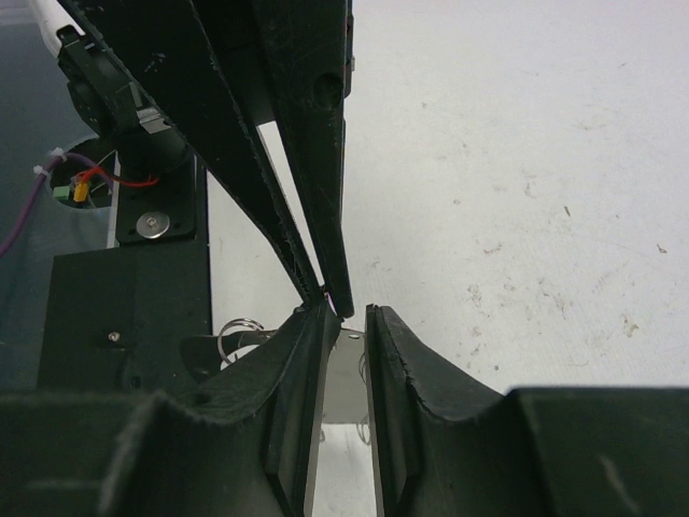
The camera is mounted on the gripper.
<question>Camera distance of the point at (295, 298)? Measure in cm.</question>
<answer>40.3 cm</answer>
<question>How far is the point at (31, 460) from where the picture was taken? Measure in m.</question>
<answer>0.031 m</answer>
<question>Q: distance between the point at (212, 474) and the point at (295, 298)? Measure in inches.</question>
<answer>14.0 in</answer>
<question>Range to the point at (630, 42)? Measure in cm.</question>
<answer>59.4 cm</answer>
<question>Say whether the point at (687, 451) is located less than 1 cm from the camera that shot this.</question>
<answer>no</answer>
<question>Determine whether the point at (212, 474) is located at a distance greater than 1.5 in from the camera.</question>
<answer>yes</answer>
